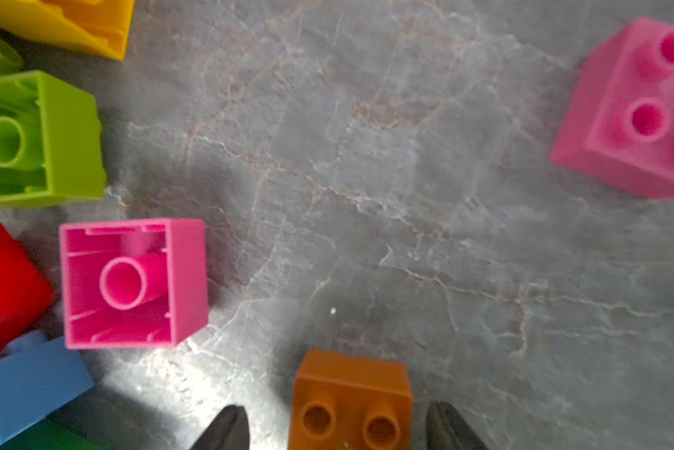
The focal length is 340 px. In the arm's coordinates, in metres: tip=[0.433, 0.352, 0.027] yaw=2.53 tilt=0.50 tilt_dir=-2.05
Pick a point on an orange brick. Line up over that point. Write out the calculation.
Orange brick: pixel (351, 395)
Going straight down, the gripper lands at: (338, 420)
Gap right in the image: about 0.004 m
Gap up in the image: about 0.010 m
Image right, in the arm's axes = (cos(yaw), sin(yaw)) = (cos(2.53), sin(2.53)) = (-0.819, 0.574)
Image up, in the arm's axes = (-sin(yaw), cos(yaw)) = (-0.574, -0.819)
Move = gap right * image right + gap up * image up = 0.004 * (-0.819, 0.574) + 0.010 * (-0.574, -0.819) = (-0.009, -0.006) m
Target = tip + move = (0.433, 0.352) + (-0.009, -0.006) = (0.424, 0.346) m
Length of the move = sqrt((-0.009)^2 + (-0.006)^2) = 0.011 m
Already lined up (within 0.02 m)? 0.011 < 0.02, so yes
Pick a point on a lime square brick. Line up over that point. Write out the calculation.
Lime square brick: pixel (21, 124)
Going straight down, the gripper lands at: (338, 420)
Gap right in the image: about -0.088 m
Gap up in the image: about 0.077 m
Image right, in the arm's axes = (cos(yaw), sin(yaw)) = (cos(2.53), sin(2.53)) = (-0.819, 0.574)
Image up, in the arm's axes = (-sin(yaw), cos(yaw)) = (-0.574, -0.819)
Move = gap right * image right + gap up * image up = -0.088 * (-0.819, 0.574) + 0.077 * (-0.574, -0.819) = (0.028, -0.114) m
Target = tip + move = (0.433, 0.352) + (0.028, -0.114) = (0.461, 0.238) m
Length of the move = sqrt(0.028^2 + (-0.114)^2) = 0.117 m
Already lined up (within 0.02 m)? 0.117 >= 0.02, so no
